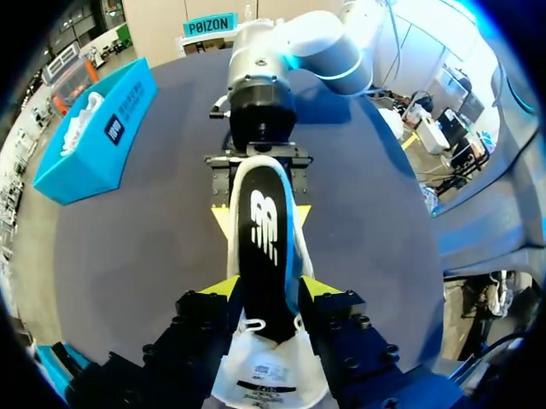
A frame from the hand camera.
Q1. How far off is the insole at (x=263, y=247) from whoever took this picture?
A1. About 6.1 inches from the camera.

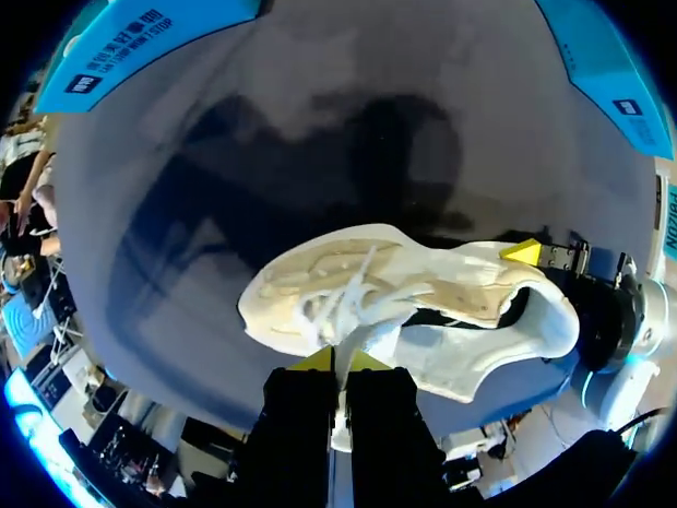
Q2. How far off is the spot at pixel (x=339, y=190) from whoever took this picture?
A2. About 7.6 inches from the camera.

